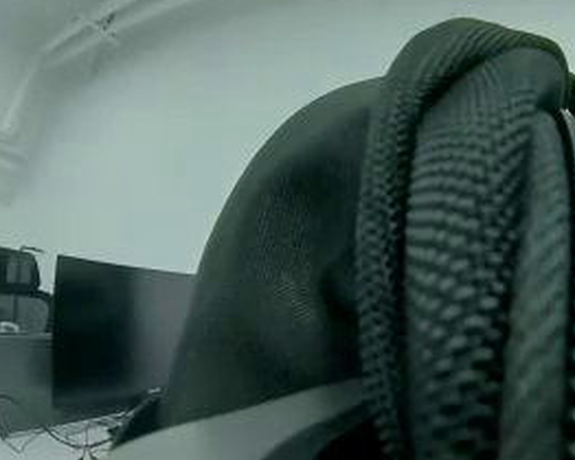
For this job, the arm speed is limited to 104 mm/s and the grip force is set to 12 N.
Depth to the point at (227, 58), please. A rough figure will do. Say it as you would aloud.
one hundred ninety-seven centimetres
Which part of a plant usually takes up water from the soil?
The roots usually take up water from the soil.
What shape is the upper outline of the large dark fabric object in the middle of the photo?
Its upper outline is rounded, like a dome.
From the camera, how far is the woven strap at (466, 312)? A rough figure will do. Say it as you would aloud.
five centimetres
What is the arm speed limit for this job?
The arm speed limit is 104 mm/s.
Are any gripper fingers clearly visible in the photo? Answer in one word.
No
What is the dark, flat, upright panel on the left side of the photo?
It is a computer monitor.
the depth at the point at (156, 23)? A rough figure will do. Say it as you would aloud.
two hundred fifty-nine centimetres
